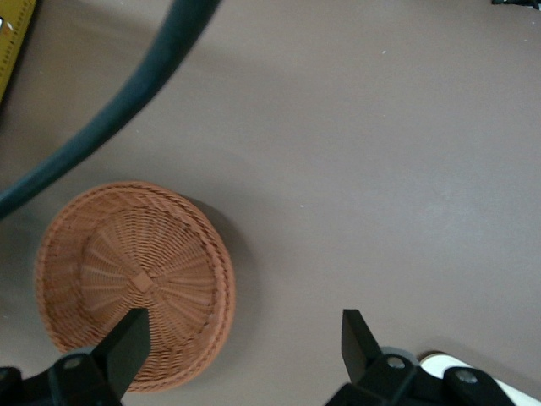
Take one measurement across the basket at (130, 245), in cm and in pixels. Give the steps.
True size ≈ 28.8 cm
Edges: (47, 230), (226, 334)
Size in pixels = √((226 − 47)² + (334 − 230)²) = 207 px
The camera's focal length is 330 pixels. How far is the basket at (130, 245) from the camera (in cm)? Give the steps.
Distance from the camera = focal length × true size / size in pixels = 330 × 28.8 / 207 = 45.9 cm
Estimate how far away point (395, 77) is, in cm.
43.6
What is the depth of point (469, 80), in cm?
42.4
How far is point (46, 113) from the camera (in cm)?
50.3
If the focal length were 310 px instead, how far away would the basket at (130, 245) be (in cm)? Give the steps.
Distance from the camera = focal length × true size / size in pixels = 310 × 28.8 / 207 = 43.1 cm
